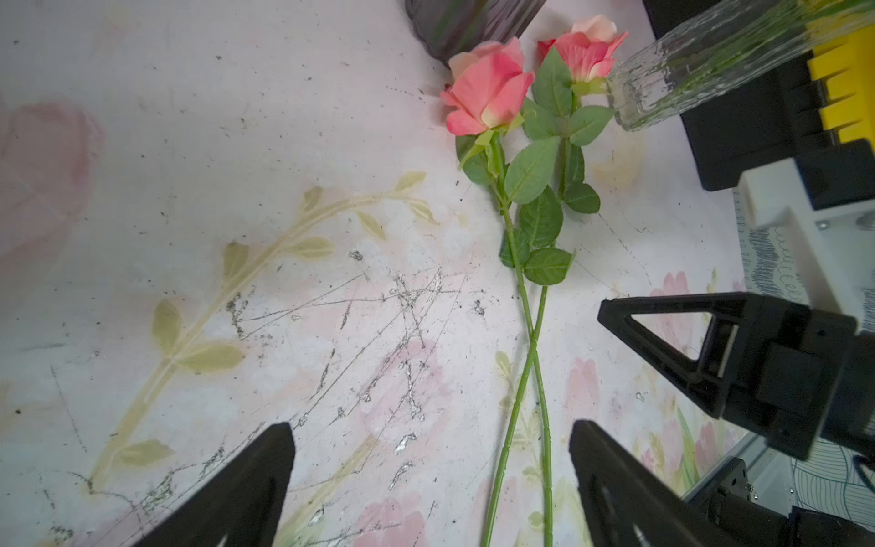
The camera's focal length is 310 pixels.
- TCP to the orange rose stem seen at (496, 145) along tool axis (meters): 0.207
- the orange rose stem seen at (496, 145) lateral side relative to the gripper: right
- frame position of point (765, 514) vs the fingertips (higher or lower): lower
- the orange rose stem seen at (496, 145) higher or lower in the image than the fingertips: higher
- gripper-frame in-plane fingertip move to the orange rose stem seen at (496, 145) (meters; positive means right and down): 0.054, -0.057
